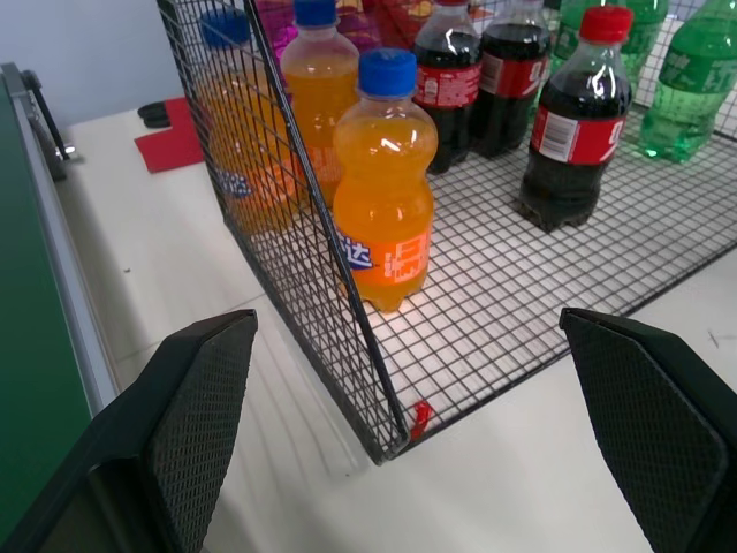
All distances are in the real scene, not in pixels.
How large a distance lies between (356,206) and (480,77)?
21.3 centimetres

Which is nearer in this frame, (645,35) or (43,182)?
(43,182)

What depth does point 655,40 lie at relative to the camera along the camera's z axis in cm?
44.5

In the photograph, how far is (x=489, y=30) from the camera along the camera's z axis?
0.367 meters

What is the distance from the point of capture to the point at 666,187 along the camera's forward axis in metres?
0.397

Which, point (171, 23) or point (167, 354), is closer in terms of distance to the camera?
point (167, 354)

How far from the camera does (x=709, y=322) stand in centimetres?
28.5

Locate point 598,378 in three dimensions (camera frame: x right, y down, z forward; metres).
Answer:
(0.045, 0.019, 0.088)

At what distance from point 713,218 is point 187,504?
1.422 ft

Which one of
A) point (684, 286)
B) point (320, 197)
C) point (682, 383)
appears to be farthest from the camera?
point (684, 286)

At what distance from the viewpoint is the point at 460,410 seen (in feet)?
0.804

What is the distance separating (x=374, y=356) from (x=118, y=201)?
34.7cm

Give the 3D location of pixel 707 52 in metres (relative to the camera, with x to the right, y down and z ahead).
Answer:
(0.271, -0.184, 0.358)

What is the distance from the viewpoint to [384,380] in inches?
6.38

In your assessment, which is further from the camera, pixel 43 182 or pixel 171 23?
pixel 43 182

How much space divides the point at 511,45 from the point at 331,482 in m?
0.345

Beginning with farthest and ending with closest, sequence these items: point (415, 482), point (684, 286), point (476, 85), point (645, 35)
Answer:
point (645, 35)
point (476, 85)
point (684, 286)
point (415, 482)

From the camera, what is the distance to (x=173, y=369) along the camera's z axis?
70 millimetres

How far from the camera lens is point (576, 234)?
354 mm

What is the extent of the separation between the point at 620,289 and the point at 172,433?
1.039 ft

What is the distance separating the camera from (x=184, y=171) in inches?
17.12

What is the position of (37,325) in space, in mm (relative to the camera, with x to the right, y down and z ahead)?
(-152, 20, 204)

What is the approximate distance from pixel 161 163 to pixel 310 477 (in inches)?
13.87
